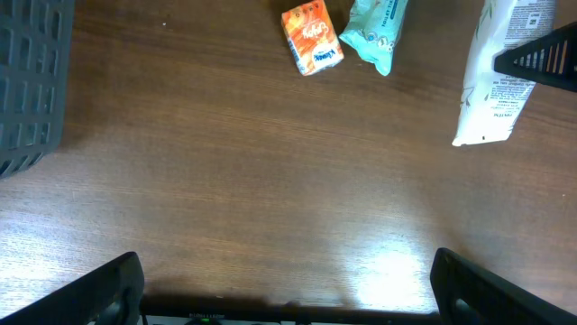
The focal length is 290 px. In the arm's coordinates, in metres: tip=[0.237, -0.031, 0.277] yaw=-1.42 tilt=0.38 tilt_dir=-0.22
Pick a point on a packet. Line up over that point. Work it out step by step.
Packet: at (371, 34)
Spot straight below the gripper: (255, 166)
Error right in the image ≈ 0.130 m
Error up in the image ≈ 0.157 m
Image right, in the arm's axes = (cos(yaw), sin(yaw)) = (cos(-1.42), sin(-1.42)) = (0.150, -0.989)
Image up, in the arm's axes = (-sin(yaw), cos(yaw)) = (0.989, 0.150)
Move = error right × image right + error up × image up = 0.130 × (0.150, -0.989) + 0.157 × (0.989, 0.150) = (0.175, -0.105) m
Goal = tip + move = (0.237, -0.031) + (0.175, -0.105) = (0.412, -0.136) m
Length of the move = √(0.175² + (-0.105)²) = 0.204 m
Lined up already (within 0.02 m)? 0.204 ≥ 0.02, so no
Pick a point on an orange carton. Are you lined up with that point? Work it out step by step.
Orange carton: at (307, 25)
Spot straight below the gripper: (255, 166)
Error right in the image ≈ 0.058 m
Error up in the image ≈ 0.168 m
Image right, in the arm's axes = (cos(yaw), sin(yaw)) = (cos(-1.42), sin(-1.42)) = (0.150, -0.989)
Image up, in the arm's axes = (-sin(yaw), cos(yaw)) = (0.989, 0.150)
Move = error right × image right + error up × image up = 0.058 × (0.150, -0.989) + 0.168 × (0.989, 0.150) = (0.175, -0.032) m
Goal = tip + move = (0.237, -0.031) + (0.175, -0.032) = (0.412, -0.063) m
Length of the move = √(0.175² + (-0.032)²) = 0.178 m
Lined up (within 0.02 m)? 0.178 ≥ 0.02, so no
